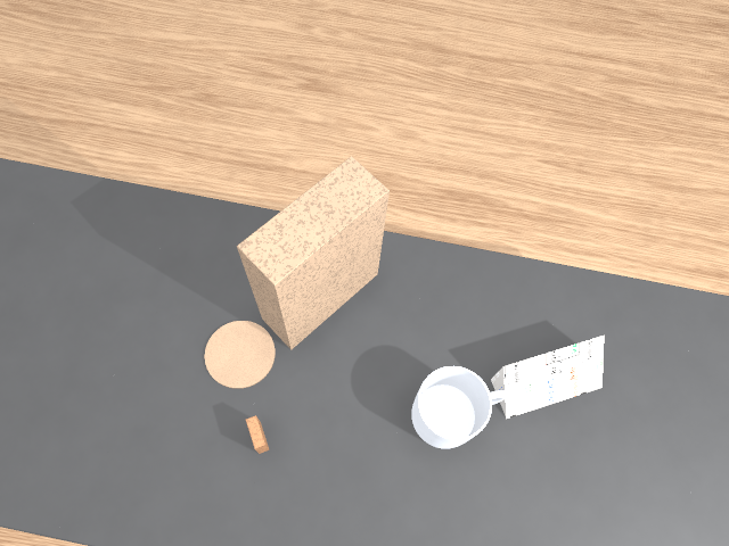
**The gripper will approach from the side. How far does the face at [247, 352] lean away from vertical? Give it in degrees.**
90 deg

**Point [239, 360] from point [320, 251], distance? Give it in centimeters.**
28 cm

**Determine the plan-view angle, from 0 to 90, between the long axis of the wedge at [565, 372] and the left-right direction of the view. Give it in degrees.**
18 deg

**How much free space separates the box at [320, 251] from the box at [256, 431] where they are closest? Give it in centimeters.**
11 cm

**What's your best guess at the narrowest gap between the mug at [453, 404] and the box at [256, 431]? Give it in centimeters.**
20 cm

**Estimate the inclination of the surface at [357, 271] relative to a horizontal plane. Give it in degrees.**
90 deg

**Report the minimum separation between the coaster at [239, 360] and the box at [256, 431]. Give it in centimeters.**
5 cm

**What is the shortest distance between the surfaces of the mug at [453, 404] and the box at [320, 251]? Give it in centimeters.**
17 cm

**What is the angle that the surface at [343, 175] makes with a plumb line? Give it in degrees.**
90 deg

